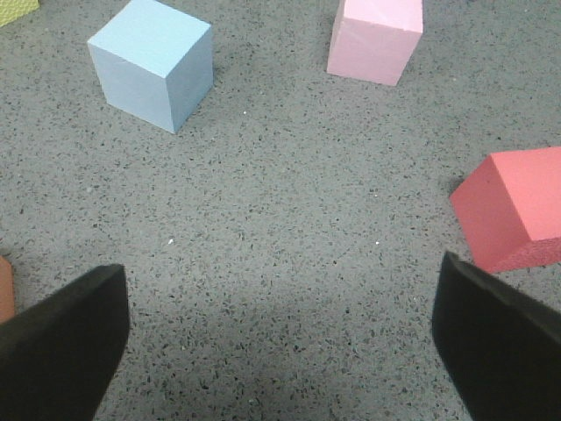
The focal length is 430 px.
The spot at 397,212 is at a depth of 0.317 m.
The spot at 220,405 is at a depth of 0.242 m.
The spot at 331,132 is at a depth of 0.347 m.
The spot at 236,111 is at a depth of 0.346 m.
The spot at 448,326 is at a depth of 0.093 m.
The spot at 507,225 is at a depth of 0.269 m.
